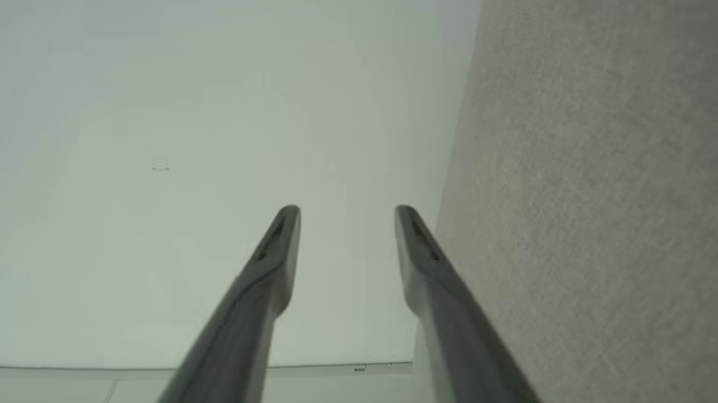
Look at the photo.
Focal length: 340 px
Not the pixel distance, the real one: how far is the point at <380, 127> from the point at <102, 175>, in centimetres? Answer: Somewhere around 56.7 cm.
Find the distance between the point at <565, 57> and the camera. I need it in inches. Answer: Depth: 7.4 in.
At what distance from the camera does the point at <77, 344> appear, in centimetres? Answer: The depth is 98.0 cm.
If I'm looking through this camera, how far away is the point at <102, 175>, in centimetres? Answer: I'd estimate 63.6 cm.
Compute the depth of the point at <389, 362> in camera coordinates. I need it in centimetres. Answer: 110.7 cm from the camera.
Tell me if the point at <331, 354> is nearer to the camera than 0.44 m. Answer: no
